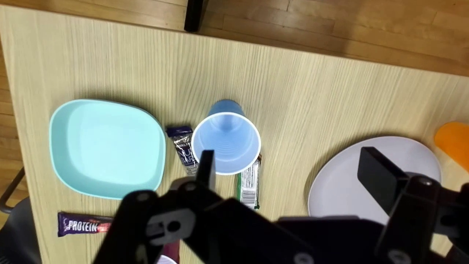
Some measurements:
xyz of the blue cup relative to the camera, in centimeters, axes x right, y down, z forward.
Answer: (-1.7, 1.1, 46.3)
